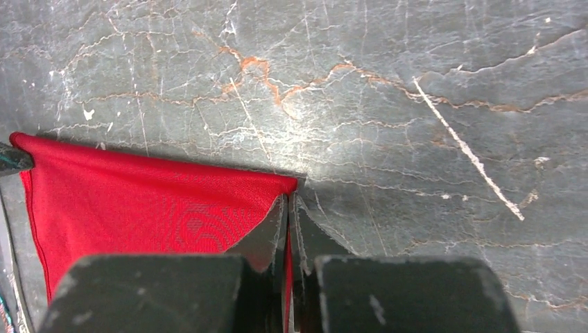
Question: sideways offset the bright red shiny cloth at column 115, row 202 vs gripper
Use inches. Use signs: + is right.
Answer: -4.8

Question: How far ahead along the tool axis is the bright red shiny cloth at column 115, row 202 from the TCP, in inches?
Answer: 1.2

